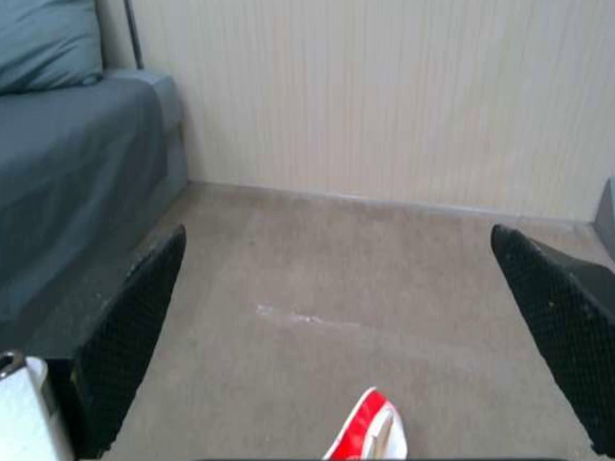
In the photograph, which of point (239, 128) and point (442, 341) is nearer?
point (442, 341)

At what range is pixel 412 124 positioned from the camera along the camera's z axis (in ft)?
3.18

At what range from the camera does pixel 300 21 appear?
923 mm

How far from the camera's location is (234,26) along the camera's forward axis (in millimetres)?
969

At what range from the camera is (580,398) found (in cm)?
8.5

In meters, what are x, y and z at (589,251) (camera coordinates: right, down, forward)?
(0.730, 0.041, 0.894)

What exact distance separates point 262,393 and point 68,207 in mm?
476

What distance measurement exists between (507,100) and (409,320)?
0.51 m

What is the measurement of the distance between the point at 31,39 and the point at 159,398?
75.2cm

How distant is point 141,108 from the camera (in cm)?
89.7

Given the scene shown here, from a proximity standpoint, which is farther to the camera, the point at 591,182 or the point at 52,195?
the point at 591,182

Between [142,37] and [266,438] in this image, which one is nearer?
[266,438]

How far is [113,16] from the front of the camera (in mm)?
1035

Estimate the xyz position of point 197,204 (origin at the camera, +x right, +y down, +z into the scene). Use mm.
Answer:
(-346, -62, 1104)

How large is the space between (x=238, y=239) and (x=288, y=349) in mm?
346

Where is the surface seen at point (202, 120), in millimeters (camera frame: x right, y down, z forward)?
(-332, -261, 1109)

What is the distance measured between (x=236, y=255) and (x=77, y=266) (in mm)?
352

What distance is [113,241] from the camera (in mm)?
828

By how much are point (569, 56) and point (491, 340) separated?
546 mm

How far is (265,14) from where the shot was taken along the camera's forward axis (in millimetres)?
935

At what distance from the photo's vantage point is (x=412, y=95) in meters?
0.94
